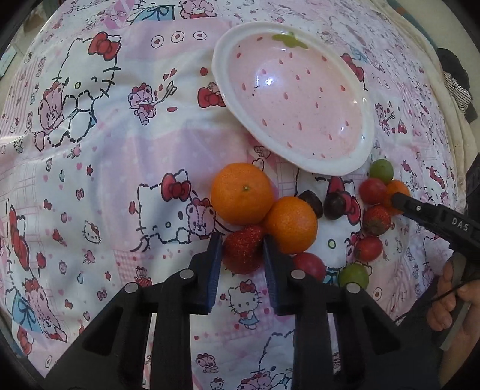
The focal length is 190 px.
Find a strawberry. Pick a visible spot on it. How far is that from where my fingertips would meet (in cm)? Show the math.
Where the fingertips would meet: at (240, 240), depth: about 13.1 cm
Strawberry: at (242, 252), depth: about 10.9 cm
Forward = object depth - fingertip depth = 10.9 - 13.1 = -2.2 cm
Right of the fingertips: about 0.1 cm
Down from the fingertips: about 0.2 cm
Straight-line distance = sqrt(forward^2 + right^2 + down^2) = sqrt((-2.2)^2 + 0.1^2 + 0.2^2) = 2.2 cm
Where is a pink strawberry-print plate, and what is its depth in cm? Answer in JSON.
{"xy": [354, 162], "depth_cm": 16.1}
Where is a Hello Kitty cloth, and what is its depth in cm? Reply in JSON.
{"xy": [120, 180], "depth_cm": 10.9}
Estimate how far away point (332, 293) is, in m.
0.062
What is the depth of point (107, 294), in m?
0.102
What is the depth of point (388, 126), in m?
0.213
